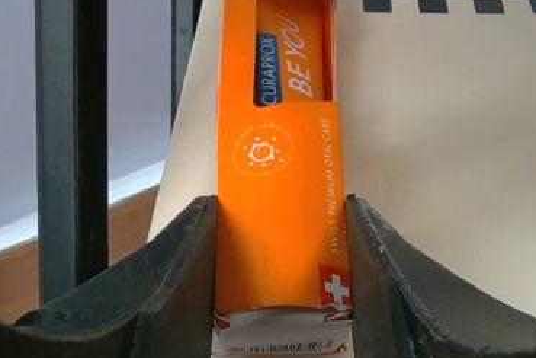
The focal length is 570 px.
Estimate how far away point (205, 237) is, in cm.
11.9
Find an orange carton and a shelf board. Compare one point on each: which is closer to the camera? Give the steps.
Orange carton: pixel (279, 178), depth ≈ 14.4 cm
Shelf board: pixel (510, 120), depth ≈ 20.9 cm
Compare the depths: 14.4 < 20.9
Closer to the camera: orange carton
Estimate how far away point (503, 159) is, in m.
0.198
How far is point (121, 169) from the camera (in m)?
0.470
